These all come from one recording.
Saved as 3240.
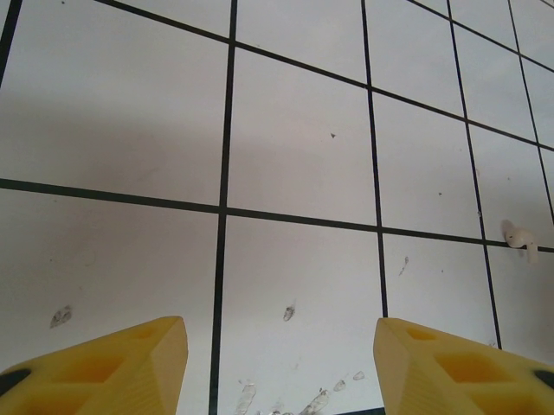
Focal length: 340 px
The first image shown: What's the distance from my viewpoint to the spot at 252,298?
It's 16.7 cm away.
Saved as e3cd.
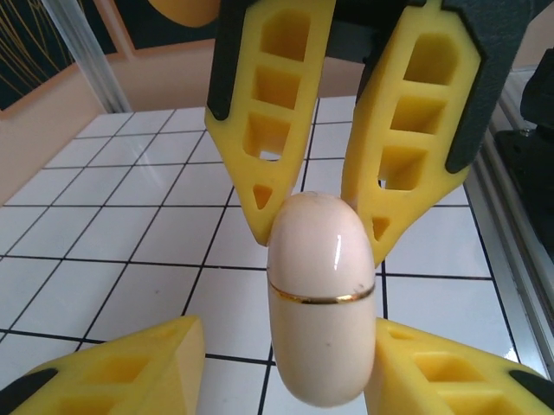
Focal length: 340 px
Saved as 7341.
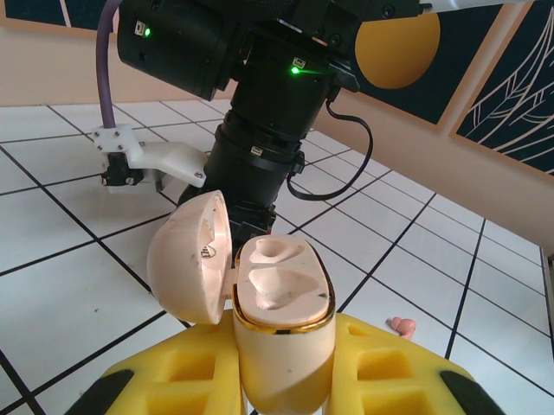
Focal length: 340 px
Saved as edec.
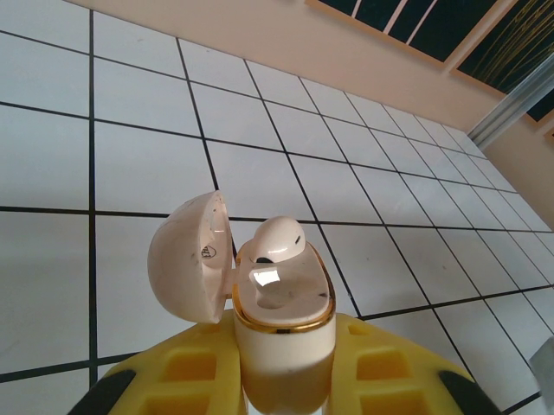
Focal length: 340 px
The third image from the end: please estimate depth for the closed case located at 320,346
It's roughly 6.6 cm from the lens.
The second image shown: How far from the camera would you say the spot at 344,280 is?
Its depth is about 6.7 cm.
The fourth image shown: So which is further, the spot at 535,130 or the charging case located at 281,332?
My answer is the spot at 535,130.
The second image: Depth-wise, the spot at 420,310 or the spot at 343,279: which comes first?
I'd say the spot at 343,279.
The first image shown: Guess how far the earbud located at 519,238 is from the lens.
Maybe 26.9 cm.
